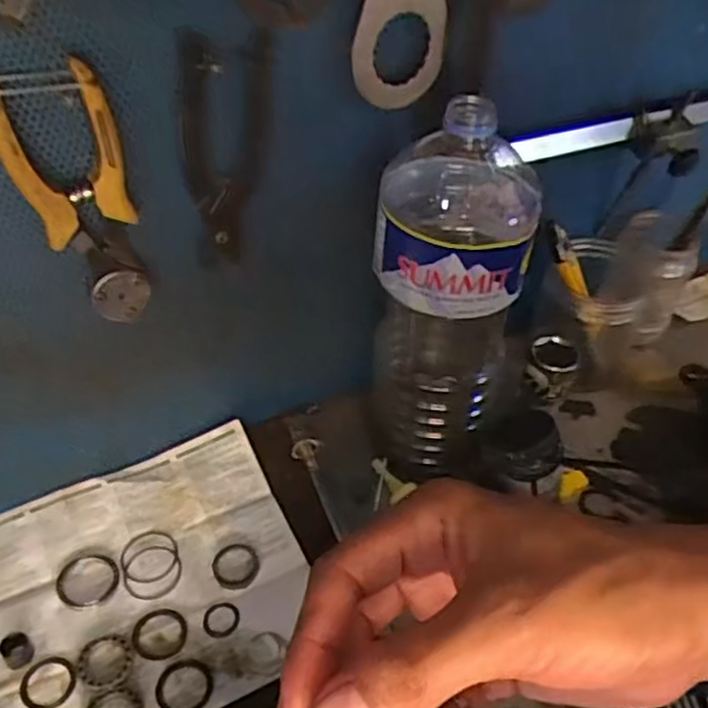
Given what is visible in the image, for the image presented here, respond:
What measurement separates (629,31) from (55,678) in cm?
62.2

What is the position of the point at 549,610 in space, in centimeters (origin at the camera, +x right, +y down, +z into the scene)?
(5.7, 7.4, 20.6)

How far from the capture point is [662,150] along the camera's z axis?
0.569 metres

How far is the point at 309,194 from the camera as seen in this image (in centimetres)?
48.9

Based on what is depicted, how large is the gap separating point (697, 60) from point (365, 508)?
1.551 feet

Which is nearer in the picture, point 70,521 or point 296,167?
point 296,167

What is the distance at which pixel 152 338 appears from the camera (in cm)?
56.8

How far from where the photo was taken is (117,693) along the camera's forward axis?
464 mm

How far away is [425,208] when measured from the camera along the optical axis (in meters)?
0.510

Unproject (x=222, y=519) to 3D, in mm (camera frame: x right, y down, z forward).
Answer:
(-103, 130, 558)

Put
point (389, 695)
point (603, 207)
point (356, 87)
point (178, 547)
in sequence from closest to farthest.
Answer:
1. point (389, 695)
2. point (356, 87)
3. point (178, 547)
4. point (603, 207)

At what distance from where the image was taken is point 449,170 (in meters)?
0.478

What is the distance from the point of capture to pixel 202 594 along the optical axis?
1.690ft

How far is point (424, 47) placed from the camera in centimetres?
45.8

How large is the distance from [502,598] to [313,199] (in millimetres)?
343

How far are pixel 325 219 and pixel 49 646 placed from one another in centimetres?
35.0

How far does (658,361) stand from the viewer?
703 millimetres

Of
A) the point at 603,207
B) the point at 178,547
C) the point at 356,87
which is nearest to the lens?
the point at 356,87

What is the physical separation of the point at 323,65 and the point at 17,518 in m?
0.401

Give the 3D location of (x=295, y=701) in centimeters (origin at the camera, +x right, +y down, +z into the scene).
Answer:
(-1.7, 10.3, 21.0)

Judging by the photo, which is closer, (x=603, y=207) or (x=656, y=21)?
(x=656, y=21)

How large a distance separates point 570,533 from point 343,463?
38.8 centimetres

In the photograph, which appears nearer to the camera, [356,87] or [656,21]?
[356,87]
